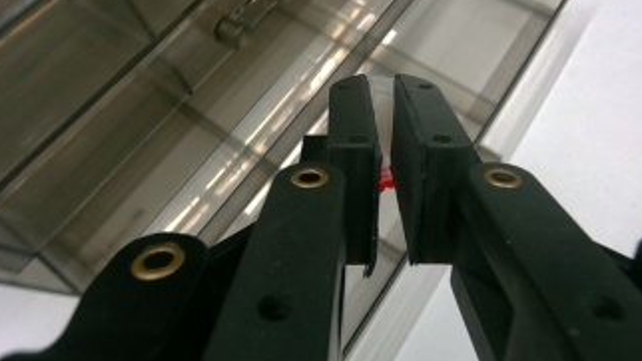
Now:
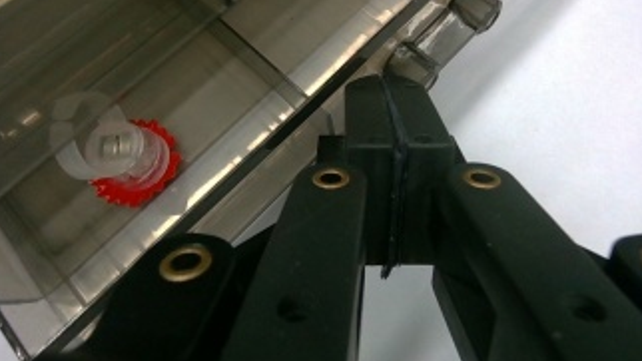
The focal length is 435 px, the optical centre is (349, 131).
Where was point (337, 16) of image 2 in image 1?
[262, 87]
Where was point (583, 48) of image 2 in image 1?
hidden
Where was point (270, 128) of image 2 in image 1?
[224, 165]
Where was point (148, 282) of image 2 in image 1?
on the gripper
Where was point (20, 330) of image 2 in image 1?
hidden
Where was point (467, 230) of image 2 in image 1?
on the gripper
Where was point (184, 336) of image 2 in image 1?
on the gripper
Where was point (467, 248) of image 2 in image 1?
on the gripper
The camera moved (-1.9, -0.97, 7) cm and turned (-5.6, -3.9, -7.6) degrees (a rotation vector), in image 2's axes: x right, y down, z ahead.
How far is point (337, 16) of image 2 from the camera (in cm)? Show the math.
Same point in image 1: (262, 87)
Lens distortion: small
Without the rotation = (262, 87) rotated by (5.6, 3.9, 7.6) degrees = (301, 35)
Shift in x = 301 - 337 = -36 px
Pixels from centre = 301 - 349 = -48 px
Depth = (focal length * move right - pixels from centre * move ahead) / shift = (435 * (-1.9) - (-48) * 7) / (-36) = (-826.5 - (-336)) / (-36) = -490.5 / (-36) = 13.6 cm
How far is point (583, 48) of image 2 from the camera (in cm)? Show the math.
Same point in image 1: hidden, so can't triangulate
Depth by eye: about 12.8 cm
